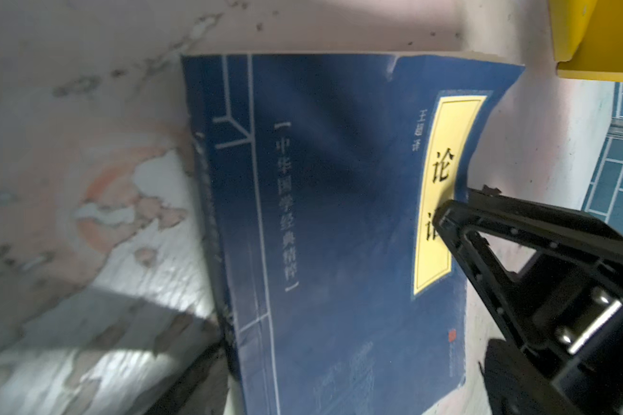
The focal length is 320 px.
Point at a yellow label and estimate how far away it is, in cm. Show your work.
Position in the image: (455, 111)
Edge pixels: (421, 290), (461, 95)
Apparent size = √((461 - 421)² + (290 - 95)²) = 199 px
Real size ≈ 8.6 cm
Distance from the camera = focal length × real size / apparent size = 320 × 8.6 / 199 = 13.8 cm
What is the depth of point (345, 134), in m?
0.097
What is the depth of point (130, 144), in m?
0.068
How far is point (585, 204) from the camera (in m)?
0.742
